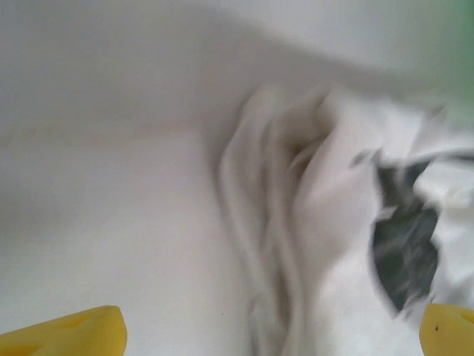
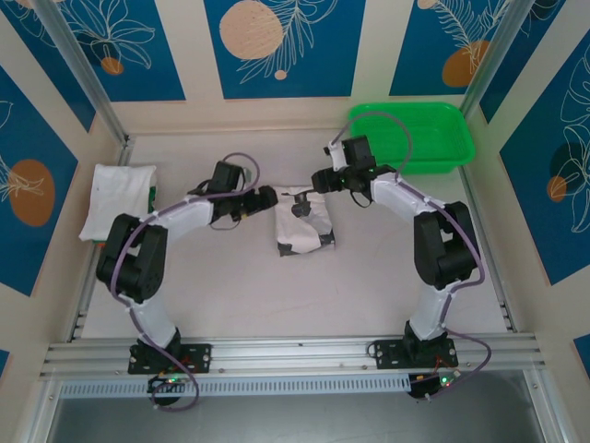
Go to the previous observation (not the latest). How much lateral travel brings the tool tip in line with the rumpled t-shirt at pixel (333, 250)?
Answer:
right by 0.027 m
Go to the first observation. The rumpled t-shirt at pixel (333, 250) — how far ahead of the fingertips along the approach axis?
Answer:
0.049 m
